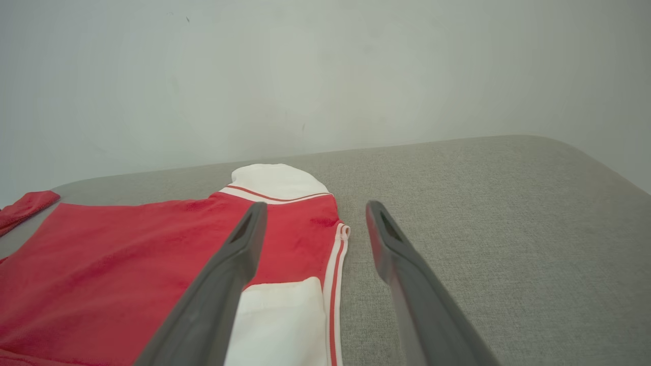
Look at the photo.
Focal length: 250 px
The segment joining the garment at (127, 264) and pixel (115, 232) has a length of 76 mm.
From the camera's viewpoint, the farther of pixel (80, 311) and the garment at (127, 264) is the garment at (127, 264).
The depth offset of pixel (48, 203) relative to pixel (115, 232) is 111 mm.
The photo places pixel (571, 204) at a depth of 244 mm.
Pixel (131, 84) appears at a camera distance of 531 mm.
The distance separating pixel (92, 45) and pixel (80, 311) is roughly 563 mm.
